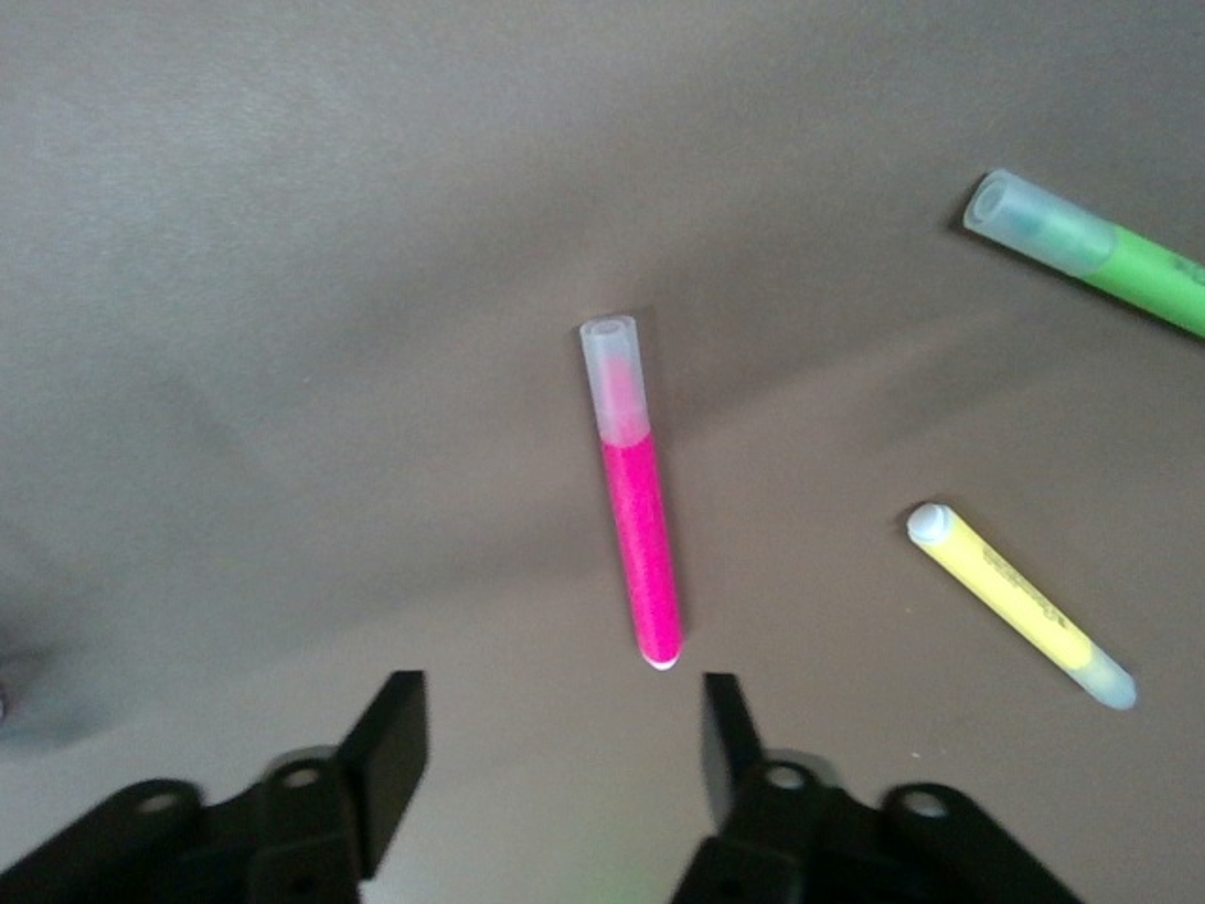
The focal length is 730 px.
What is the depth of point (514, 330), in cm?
21.1
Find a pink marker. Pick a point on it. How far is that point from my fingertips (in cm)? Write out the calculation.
Where the fingertips would meet: pixel (562, 735), depth ≈ 16.4 cm
Pink marker: pixel (635, 526), depth ≈ 23.7 cm
Forward = object depth − fingertip depth = 23.7 − 16.4 = 7.3 cm
Right of the fingertips ≈ 1.9 cm
Down from the fingertips ≈ -4.1 cm
Straight-line distance = √(forward² + right² + down²) = √(7.3² + 1.9² + (-4.1)²) = 8.6 cm
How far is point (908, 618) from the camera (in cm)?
27.3
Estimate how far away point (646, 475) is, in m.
0.229
